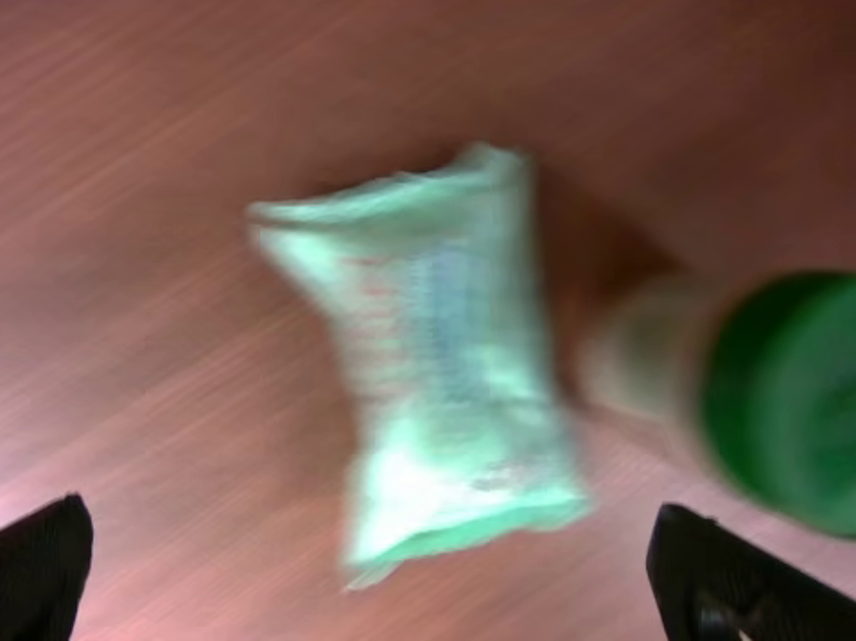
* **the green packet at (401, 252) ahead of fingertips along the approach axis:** 4.9 in
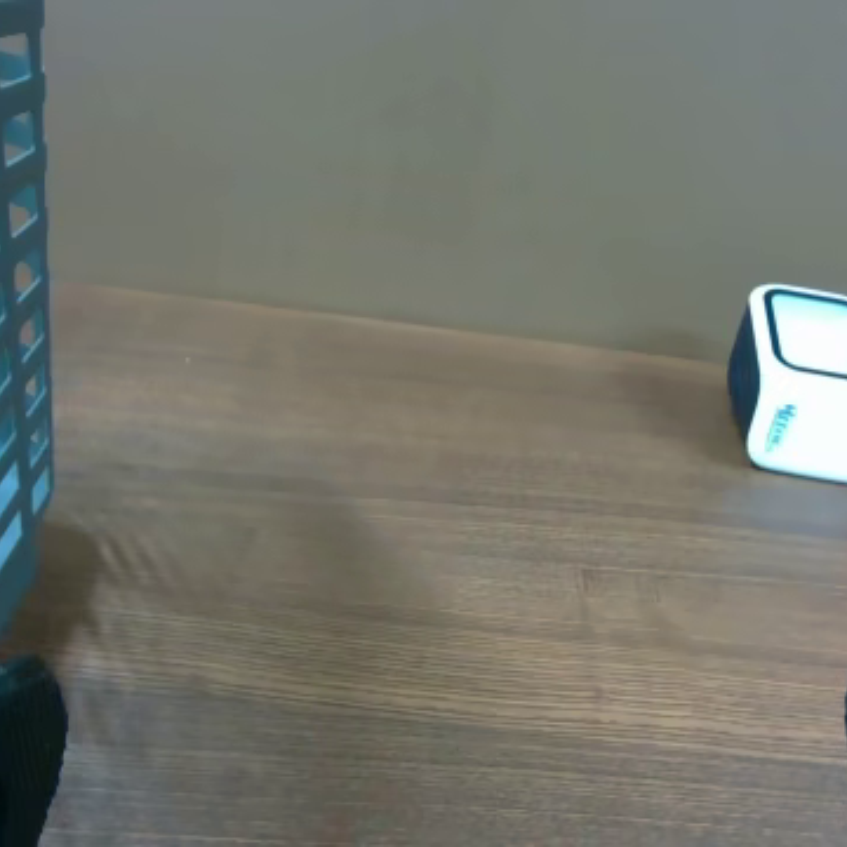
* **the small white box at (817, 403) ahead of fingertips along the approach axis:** 14.3 in
